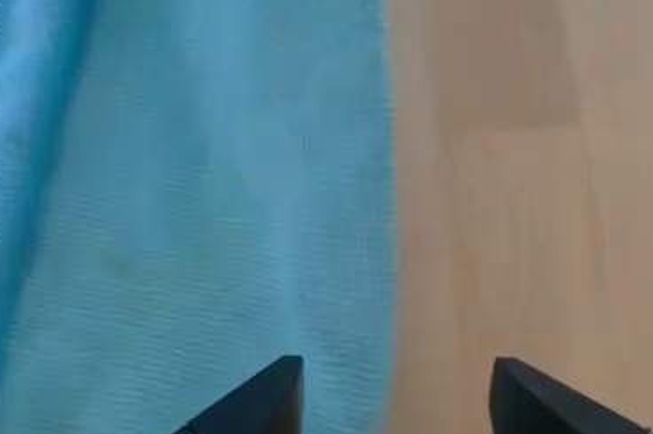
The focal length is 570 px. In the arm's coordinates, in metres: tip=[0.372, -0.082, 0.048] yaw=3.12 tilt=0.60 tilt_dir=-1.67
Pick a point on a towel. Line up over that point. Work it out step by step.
Towel: pixel (87, 198)
Spot straight below the gripper: (375, 402)
Offset right in the image ≈ -0.083 m
Offset up in the image ≈ 0.059 m
Image right, in the arm's axes = (cos(yaw), sin(yaw)) = (cos(3.12), sin(3.12)) = (-1.000, 0.022)
Image up, in the arm's axes = (-sin(yaw), cos(yaw)) = (-0.022, -1.000)
Move = offset right * image right + offset up * image up = -0.083 * (-1.000, 0.022) + 0.059 * (-0.022, -1.000) = (0.082, -0.061) m
Goal = tip + move = (0.372, -0.082) + (0.082, -0.061) = (0.454, -0.143) m
Length of the move = sqrt(0.082^2 + (-0.061)^2) = 0.102 m
Lined up before moving (within 0.02 m)? 0.102 >= 0.02, so no
